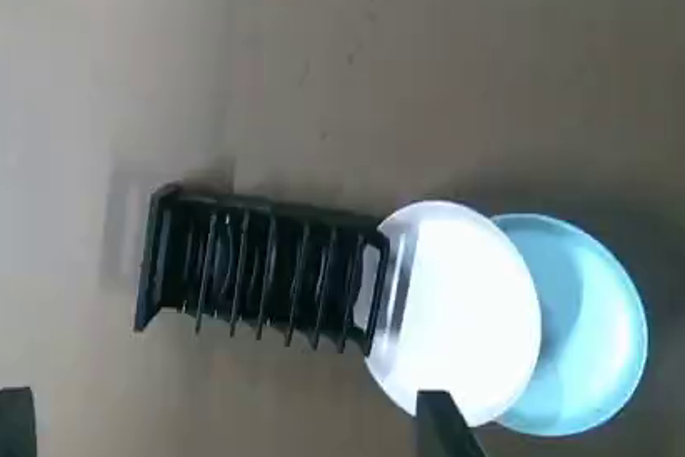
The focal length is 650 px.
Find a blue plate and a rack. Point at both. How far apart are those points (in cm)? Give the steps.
Blue plate: at (575, 346), depth ≈ 54.0 cm
Rack: at (259, 269), depth ≈ 58.9 cm
Difference across the image ≈ 27.3 cm
Depth difference = 58.9 − 54.0 = 4.9 cm
Total distance = √(difference across the image² + depth difference²) = √(27.3² + 4.9²) = 27.7 cm
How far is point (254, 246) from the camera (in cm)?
58.7
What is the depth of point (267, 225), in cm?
58.1
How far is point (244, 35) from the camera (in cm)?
60.2
